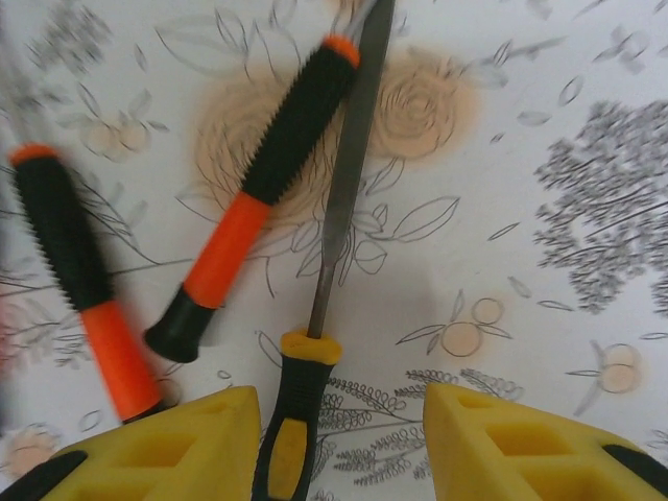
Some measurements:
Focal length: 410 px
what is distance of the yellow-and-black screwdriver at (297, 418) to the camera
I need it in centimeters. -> The estimated depth of the yellow-and-black screwdriver at (297, 418) from the camera is 11.0 centimeters.
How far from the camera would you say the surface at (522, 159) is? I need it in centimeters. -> From where the picture was taken, the surface at (522, 159) is about 11.4 centimeters away.
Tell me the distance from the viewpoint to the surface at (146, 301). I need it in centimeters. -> In camera coordinates, the surface at (146, 301) has a depth of 12.0 centimeters.
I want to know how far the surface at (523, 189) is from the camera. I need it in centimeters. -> Relative to the camera, the surface at (523, 189) sits at a depth of 11.4 centimeters.
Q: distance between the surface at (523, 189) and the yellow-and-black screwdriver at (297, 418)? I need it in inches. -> distance from the surface at (523, 189) to the yellow-and-black screwdriver at (297, 418) is roughly 3.5 inches
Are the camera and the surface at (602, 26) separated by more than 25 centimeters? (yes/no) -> No.
